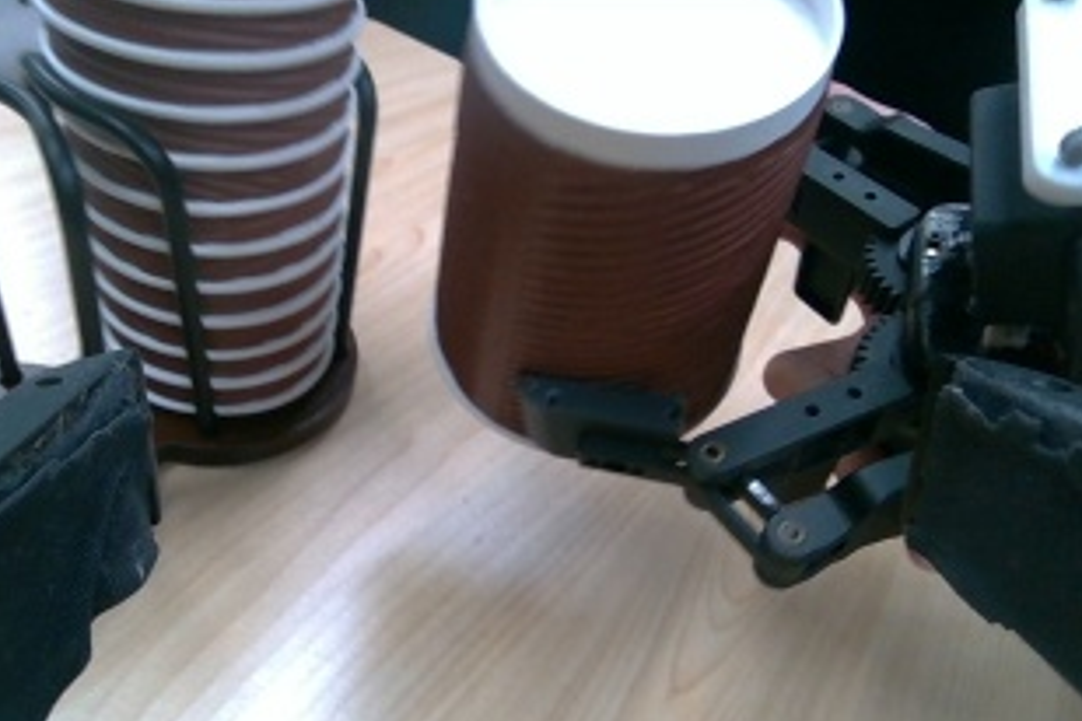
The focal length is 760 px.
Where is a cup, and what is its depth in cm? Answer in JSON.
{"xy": [649, 54], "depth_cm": 14.2}
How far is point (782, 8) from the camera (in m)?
0.144
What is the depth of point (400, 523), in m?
0.273
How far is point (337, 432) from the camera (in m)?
0.299
